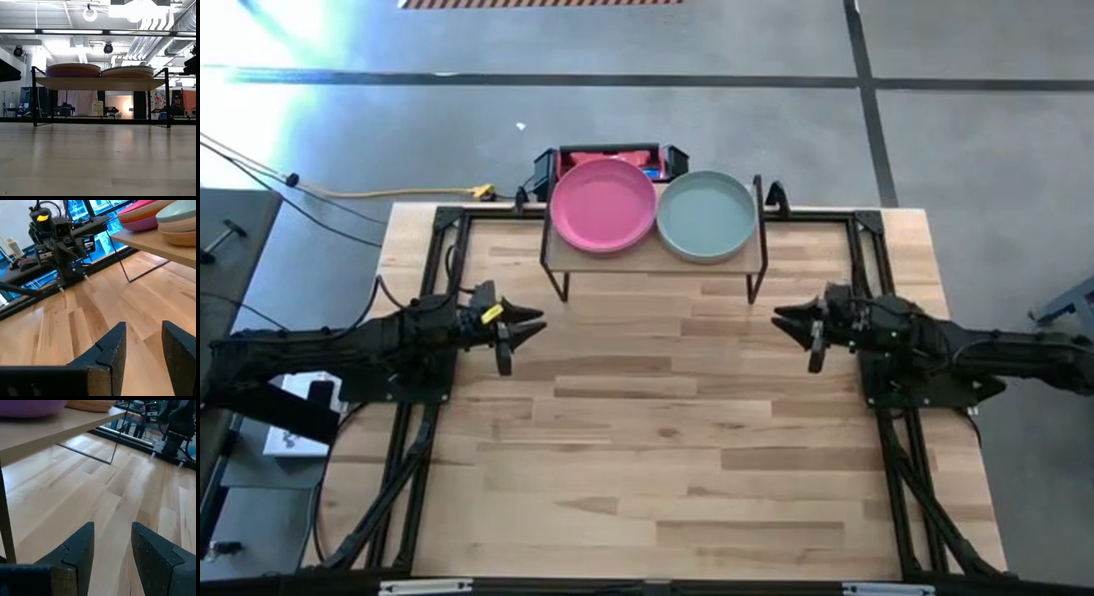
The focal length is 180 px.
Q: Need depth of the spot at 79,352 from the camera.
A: 36.9 cm
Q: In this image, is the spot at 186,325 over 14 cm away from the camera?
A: yes
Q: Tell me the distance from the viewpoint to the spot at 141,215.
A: 31.8 cm
